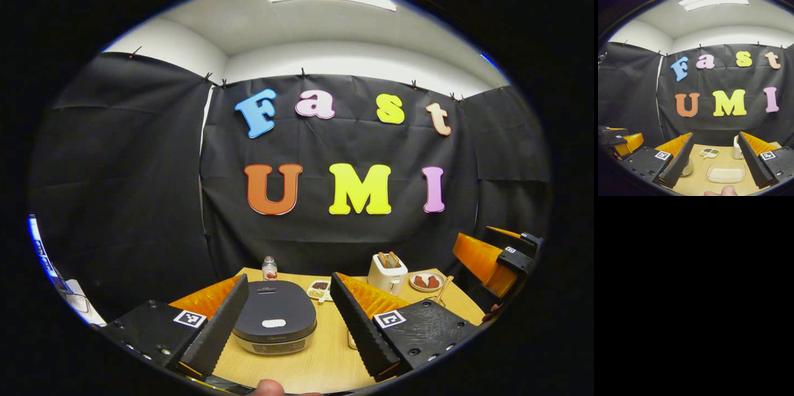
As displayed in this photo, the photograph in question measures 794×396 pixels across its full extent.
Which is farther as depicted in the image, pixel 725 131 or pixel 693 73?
pixel 693 73

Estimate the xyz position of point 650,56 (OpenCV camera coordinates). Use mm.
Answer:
(-689, -650, 986)

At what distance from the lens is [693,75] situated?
41.78 inches

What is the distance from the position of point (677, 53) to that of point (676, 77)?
45.1 centimetres

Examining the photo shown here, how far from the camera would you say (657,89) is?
1.109m

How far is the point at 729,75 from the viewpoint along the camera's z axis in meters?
0.923

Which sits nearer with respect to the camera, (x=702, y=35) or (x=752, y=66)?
(x=752, y=66)

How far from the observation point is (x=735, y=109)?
85.5 cm

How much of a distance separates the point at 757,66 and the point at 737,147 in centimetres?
101.7

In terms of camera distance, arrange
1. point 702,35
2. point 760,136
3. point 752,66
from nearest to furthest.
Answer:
point 760,136 < point 752,66 < point 702,35

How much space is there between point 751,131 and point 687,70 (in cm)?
114.9

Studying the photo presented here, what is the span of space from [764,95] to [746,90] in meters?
0.230

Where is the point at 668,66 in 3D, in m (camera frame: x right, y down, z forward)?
(-0.417, -0.493, 1.150)

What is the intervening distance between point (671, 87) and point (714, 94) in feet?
1.865

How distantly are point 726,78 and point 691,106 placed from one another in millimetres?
554

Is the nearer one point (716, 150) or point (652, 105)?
point (716, 150)

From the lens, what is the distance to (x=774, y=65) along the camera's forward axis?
0.709 metres

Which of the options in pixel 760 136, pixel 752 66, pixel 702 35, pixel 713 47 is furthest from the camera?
pixel 702 35

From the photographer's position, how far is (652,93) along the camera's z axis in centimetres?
99.1

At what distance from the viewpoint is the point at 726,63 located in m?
0.953

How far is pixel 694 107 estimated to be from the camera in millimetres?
1005

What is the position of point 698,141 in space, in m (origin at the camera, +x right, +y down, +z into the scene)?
(0.002, 0.579, 0.932)

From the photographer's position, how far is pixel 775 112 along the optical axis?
64.3 cm
